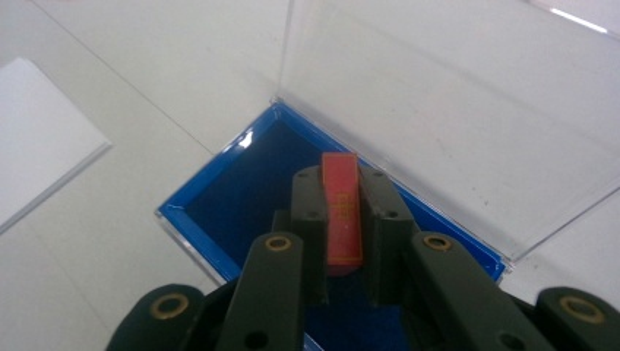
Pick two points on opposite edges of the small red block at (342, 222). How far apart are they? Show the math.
Physical span ≈ 3.9 cm
Edge pixels: (339, 152), (345, 273)
Apparent span = √((345 - 339)² + (273 - 152)²) = 121 px
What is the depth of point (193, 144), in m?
0.182
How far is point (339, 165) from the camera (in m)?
0.104
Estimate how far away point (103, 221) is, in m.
0.165
